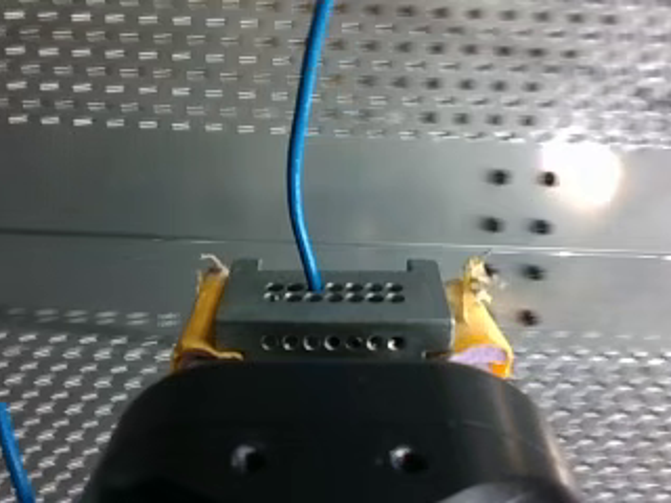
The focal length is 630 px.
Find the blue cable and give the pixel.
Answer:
(296, 158)

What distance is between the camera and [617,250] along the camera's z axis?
40.4 cm

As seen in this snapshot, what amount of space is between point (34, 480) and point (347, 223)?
28.3cm

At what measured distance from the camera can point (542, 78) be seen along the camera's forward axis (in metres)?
0.381

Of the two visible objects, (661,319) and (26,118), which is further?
(661,319)

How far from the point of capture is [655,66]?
1.245 feet

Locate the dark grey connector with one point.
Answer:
(326, 309)

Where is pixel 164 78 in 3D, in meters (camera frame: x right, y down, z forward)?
(-0.103, -0.104, 0.380)

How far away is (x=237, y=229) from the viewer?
0.400 meters

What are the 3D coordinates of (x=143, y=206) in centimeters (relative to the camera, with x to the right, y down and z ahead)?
(-12.1, -2.8, 39.7)

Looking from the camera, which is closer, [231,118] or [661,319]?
[231,118]

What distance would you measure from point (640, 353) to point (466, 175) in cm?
16.9

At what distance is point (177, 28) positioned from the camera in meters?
0.374

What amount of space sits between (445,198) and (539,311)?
0.324 ft

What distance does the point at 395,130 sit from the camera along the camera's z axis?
38.7 centimetres

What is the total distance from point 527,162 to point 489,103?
0.143ft

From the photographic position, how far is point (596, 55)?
378 mm

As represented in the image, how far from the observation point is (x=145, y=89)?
382 millimetres
